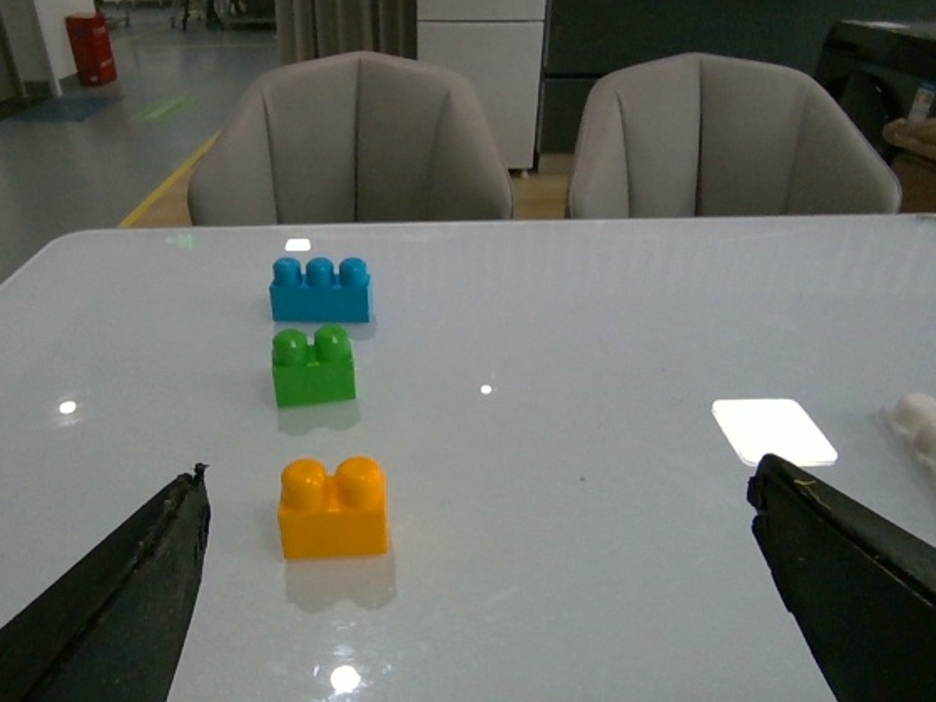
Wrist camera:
For the yellow block, is its width over 41 mm? Write 1 for yes and 0 for no.

1

